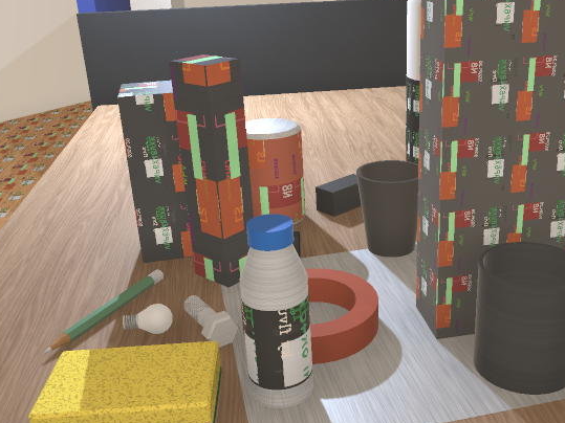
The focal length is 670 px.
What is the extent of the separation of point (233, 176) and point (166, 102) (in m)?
0.102

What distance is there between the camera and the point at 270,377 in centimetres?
45.2

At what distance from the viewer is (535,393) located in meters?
0.452

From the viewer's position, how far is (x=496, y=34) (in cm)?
43.8

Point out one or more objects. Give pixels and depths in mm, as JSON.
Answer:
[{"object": "pencil", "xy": [106, 310], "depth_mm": 587}, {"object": "mug", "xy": [538, 319], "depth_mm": 430}, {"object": "can", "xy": [276, 168], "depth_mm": 715}, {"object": "box", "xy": [544, 120], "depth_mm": 465}]

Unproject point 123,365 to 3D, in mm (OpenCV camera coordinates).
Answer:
(-111, 108, 476)

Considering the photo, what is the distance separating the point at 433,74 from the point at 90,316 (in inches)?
13.50

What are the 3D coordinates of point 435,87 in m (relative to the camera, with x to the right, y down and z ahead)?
(0.107, -0.087, 0.464)

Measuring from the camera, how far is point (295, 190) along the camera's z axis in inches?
28.94

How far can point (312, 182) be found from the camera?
881 mm

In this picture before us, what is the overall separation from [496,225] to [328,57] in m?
0.947

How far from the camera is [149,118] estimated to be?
2.084 feet

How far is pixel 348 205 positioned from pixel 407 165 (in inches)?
4.74

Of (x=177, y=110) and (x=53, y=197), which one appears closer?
(x=177, y=110)

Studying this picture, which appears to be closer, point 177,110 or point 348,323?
point 348,323

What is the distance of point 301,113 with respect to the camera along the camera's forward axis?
48.54 inches

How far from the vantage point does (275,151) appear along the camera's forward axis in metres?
0.708

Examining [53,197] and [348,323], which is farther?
[53,197]
